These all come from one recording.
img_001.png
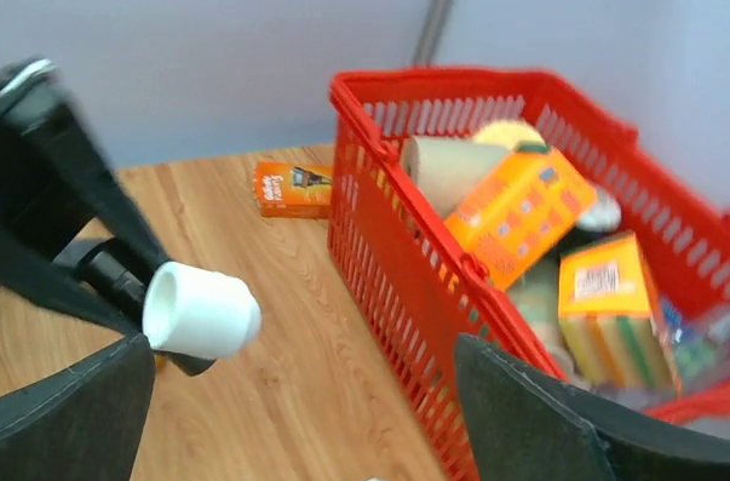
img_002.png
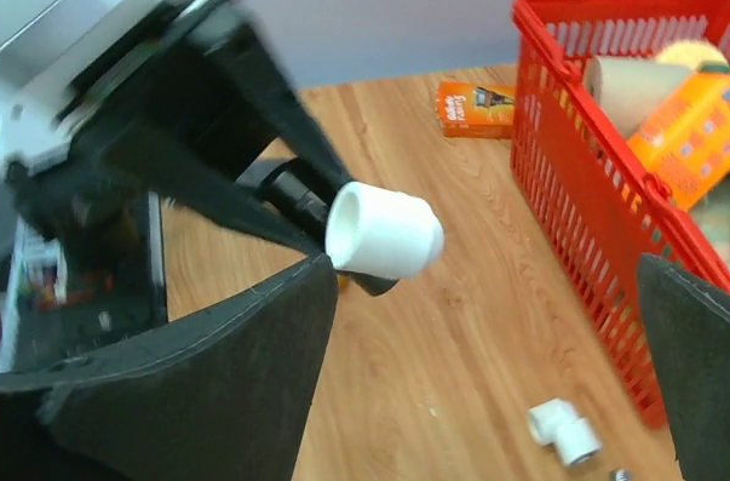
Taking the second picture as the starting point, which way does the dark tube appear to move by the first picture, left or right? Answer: left
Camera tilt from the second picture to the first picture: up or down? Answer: up
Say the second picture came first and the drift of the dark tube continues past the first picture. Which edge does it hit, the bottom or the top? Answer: the bottom
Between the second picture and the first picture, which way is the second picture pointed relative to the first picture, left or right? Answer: left
